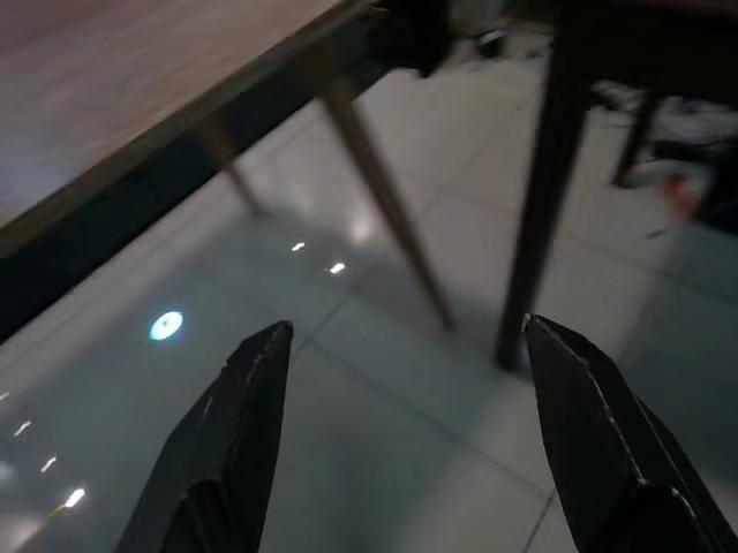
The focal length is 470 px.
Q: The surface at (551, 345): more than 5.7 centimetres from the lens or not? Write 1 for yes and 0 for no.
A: 1
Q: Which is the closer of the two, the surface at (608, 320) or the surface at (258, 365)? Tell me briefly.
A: the surface at (258, 365)
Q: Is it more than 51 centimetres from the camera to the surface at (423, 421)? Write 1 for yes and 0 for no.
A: 1
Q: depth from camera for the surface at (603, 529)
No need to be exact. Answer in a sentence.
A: It's roughly 7 centimetres from the lens.
